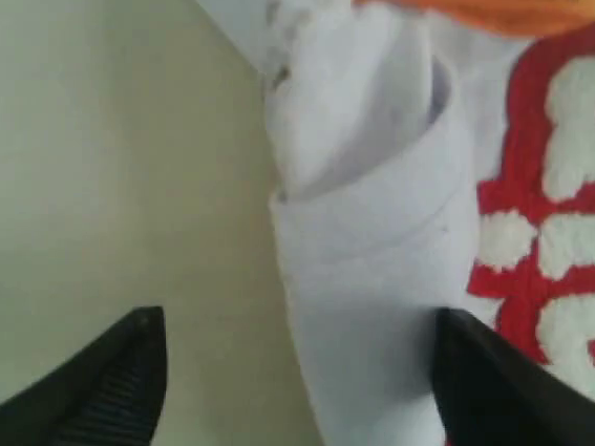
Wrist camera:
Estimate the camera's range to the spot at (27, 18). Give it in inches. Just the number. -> 6.6
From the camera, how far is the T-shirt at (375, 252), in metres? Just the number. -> 0.116
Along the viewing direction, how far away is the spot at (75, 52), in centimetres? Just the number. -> 17.0
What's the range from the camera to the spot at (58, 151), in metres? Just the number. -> 0.179
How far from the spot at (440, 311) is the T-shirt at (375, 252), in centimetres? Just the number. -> 2.0
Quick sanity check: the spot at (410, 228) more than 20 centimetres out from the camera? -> nope
